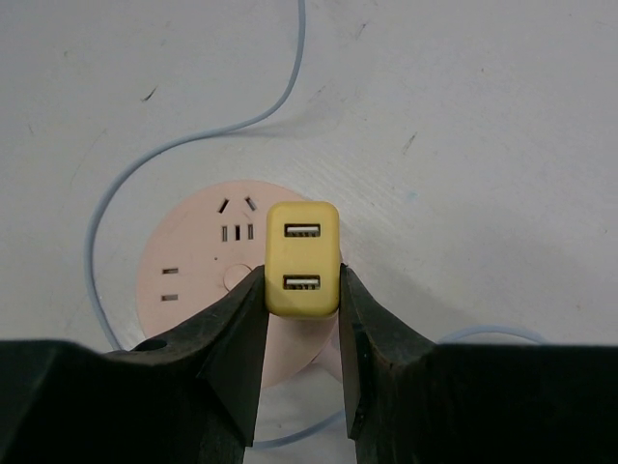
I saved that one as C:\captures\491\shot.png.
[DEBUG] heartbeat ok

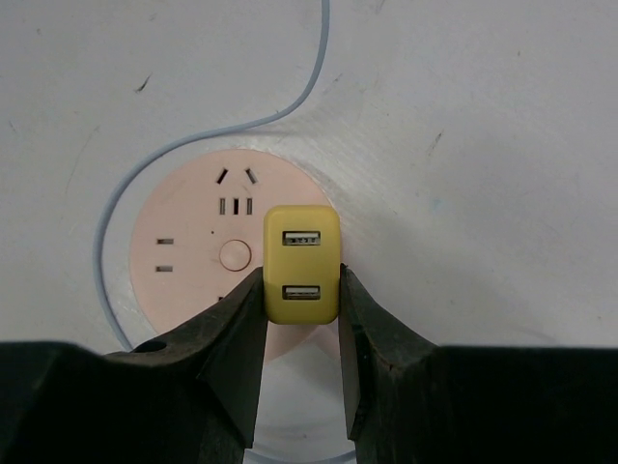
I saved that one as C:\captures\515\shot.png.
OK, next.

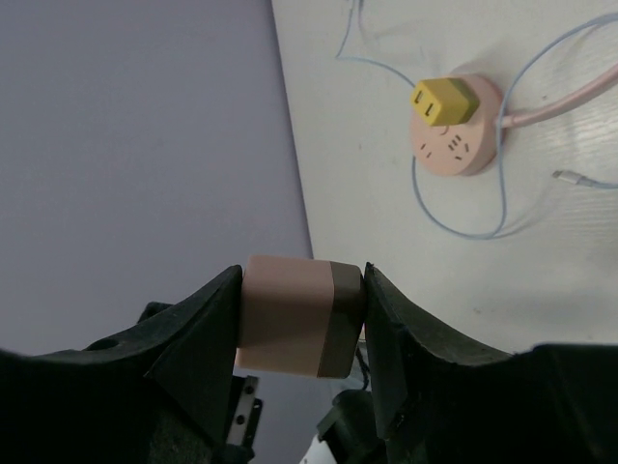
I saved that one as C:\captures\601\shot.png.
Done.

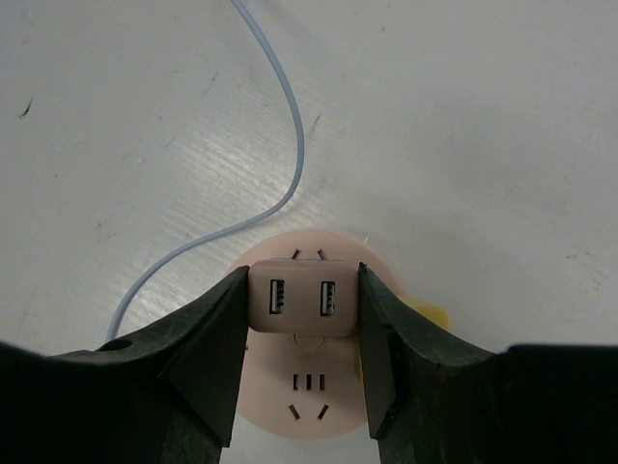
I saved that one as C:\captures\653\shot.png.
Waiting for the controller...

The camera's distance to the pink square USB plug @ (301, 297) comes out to 5 inches.
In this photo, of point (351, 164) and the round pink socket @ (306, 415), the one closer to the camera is the round pink socket @ (306, 415).
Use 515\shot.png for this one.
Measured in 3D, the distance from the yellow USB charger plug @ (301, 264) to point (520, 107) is 6 inches.
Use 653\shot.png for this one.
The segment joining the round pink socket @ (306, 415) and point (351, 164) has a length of 5 inches.
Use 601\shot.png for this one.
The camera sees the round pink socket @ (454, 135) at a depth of 15 inches.
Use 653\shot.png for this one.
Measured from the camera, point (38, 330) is 8 inches away.
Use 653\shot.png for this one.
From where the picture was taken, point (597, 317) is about 8 inches away.
